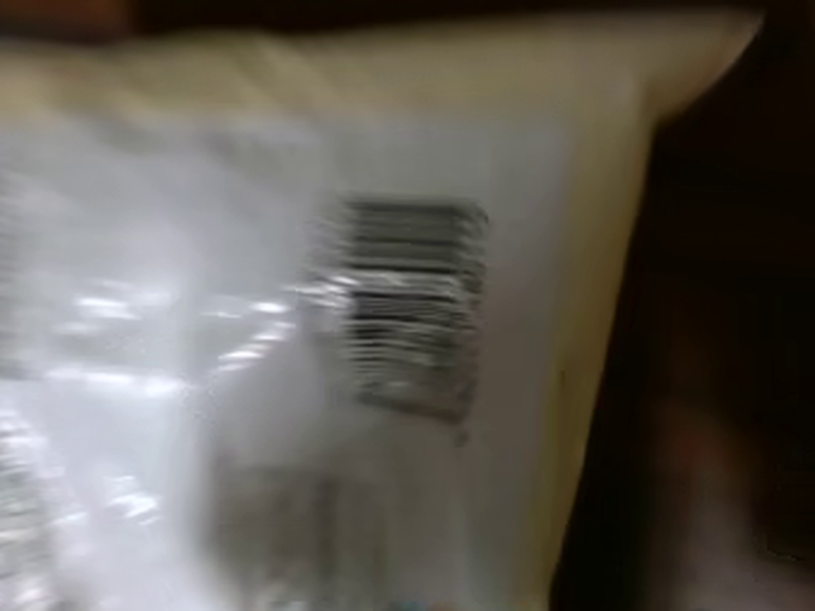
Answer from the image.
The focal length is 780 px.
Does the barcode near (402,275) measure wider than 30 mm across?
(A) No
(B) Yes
(A) No

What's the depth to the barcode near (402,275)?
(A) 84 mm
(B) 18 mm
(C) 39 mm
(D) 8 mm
(A) 84 mm

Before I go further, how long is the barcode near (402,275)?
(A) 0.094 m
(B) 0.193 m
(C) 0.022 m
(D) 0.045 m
(C) 0.022 m

